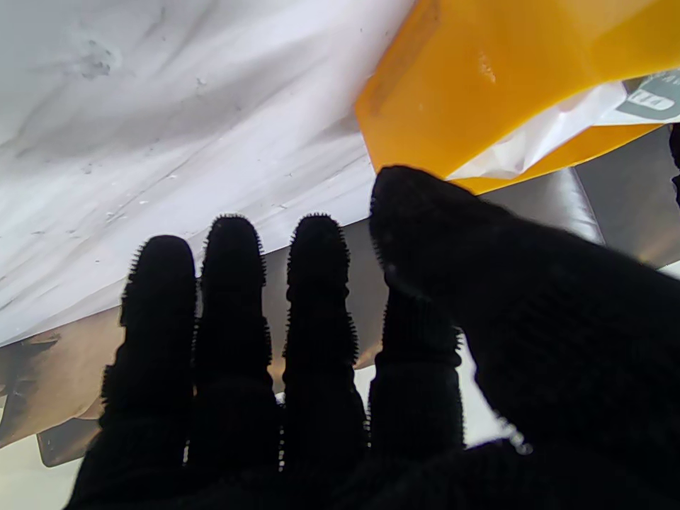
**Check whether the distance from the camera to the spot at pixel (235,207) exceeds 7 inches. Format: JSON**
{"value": true}

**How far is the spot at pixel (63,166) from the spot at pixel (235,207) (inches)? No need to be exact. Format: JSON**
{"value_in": 5}

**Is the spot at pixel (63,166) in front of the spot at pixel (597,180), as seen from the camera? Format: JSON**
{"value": true}

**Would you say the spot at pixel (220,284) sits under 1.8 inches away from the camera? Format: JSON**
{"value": false}

